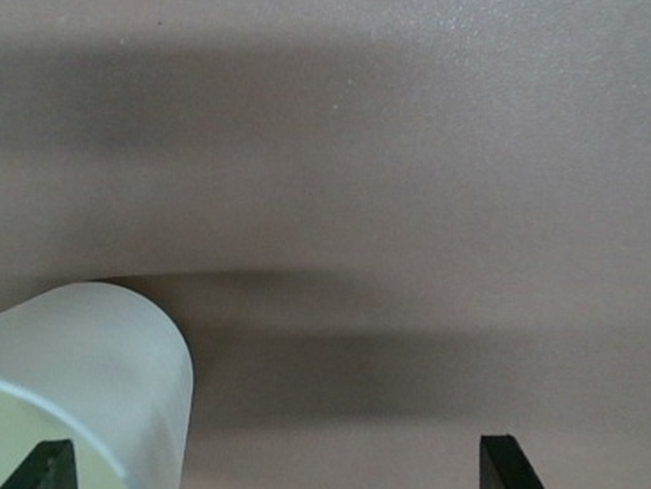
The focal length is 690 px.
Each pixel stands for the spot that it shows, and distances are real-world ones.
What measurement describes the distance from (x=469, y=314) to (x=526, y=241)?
2.6cm

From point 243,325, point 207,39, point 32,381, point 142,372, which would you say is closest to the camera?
point 32,381

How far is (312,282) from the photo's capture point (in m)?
0.20

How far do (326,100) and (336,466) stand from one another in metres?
0.11

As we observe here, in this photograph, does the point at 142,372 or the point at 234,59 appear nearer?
the point at 142,372

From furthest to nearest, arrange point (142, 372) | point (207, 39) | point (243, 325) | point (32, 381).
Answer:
1. point (243, 325)
2. point (207, 39)
3. point (142, 372)
4. point (32, 381)

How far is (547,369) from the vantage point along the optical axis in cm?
20.4

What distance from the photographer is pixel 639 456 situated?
0.21m

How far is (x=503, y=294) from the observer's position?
199 mm

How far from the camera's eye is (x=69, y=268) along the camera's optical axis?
0.20 m

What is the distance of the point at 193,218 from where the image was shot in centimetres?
19.4

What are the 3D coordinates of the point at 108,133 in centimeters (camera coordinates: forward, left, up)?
(18.8, 6.0, 3.1)

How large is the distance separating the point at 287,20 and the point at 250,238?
0.06m

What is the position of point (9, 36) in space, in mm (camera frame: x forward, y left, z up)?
(182, 86, 57)

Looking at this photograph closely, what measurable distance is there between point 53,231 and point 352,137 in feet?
0.29

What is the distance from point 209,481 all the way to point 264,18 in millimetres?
139

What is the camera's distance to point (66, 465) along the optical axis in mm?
147

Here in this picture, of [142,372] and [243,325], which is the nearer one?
[142,372]

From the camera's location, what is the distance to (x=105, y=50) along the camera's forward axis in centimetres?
18.2

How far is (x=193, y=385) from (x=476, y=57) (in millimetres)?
125

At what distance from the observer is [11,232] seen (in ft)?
0.64

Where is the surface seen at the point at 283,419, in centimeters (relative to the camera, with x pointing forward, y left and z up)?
(21.0, 1.3, -5.2)

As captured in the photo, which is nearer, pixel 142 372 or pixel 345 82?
pixel 142 372
